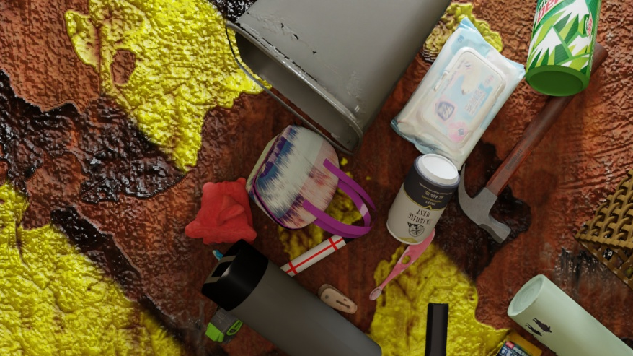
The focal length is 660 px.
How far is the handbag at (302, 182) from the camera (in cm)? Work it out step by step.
Edge pixels: (268, 142), (362, 235)
True size across the line of sight ≈ 17.4 cm
Size in pixels = √((362 - 268)² + (235 - 142)²) = 132 px
Distance = focal length × true size / size in pixels = 660 × 17.4 / 132 = 87.0 cm
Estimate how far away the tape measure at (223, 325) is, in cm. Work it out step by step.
Edge pixels: (231, 313), (212, 341)
True size across the line of sight ≈ 4.5 cm
Size in pixels = √((231 - 212)² + (341 - 313)²) = 34 px
Distance = focal length × true size / size in pixels = 660 × 4.5 / 34 = 87.4 cm
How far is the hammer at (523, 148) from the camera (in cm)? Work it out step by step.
Edge pixels: (599, 43), (493, 239)
True size across the line of sight ≈ 31.0 cm
Size in pixels = √((599 - 493)² + (239 - 43)²) = 223 px
Distance = focal length × true size / size in pixels = 660 × 31.0 / 223 = 91.7 cm
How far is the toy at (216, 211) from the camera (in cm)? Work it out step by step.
Edge pixels: (184, 232), (256, 232)
True size across the line of sight ≈ 9.1 cm
Size in pixels = 256 - 184 = 72 px
Distance = focal length × true size / size in pixels = 660 × 9.1 / 72 = 83.4 cm
